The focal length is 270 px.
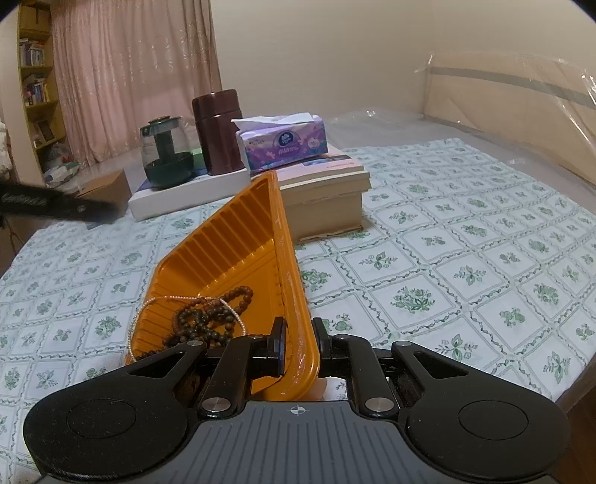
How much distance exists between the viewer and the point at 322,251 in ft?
1.319

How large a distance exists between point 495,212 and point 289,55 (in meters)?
1.257

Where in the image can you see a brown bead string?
[208, 319]

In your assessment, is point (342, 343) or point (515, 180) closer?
point (342, 343)

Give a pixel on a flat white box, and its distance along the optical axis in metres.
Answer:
(187,193), 0.585 metres

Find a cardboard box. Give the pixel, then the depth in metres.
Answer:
(107, 189), 0.579 metres

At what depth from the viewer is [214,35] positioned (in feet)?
3.316

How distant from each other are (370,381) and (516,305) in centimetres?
32.2

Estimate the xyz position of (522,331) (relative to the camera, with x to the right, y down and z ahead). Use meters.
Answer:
(0.255, 0.083, 0.232)

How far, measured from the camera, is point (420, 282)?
325 mm

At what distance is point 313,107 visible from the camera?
134.0 centimetres

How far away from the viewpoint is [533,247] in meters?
0.350

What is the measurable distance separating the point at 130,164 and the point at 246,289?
143.8 cm

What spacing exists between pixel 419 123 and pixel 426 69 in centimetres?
51.8

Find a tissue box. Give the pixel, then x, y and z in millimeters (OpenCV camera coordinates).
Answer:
(282, 142), at (-22, -176, 401)

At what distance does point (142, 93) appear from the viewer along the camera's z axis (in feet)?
5.254

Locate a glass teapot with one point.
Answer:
(167, 156)

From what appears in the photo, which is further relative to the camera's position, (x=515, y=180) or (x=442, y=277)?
(x=515, y=180)

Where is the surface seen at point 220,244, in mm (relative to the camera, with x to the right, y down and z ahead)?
(-88, -15, 312)

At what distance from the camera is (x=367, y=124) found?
1.171 meters

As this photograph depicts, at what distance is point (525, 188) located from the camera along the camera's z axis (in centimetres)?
53.9

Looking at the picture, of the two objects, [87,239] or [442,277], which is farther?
[87,239]

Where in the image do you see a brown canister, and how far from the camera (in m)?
(219, 133), 0.554 m
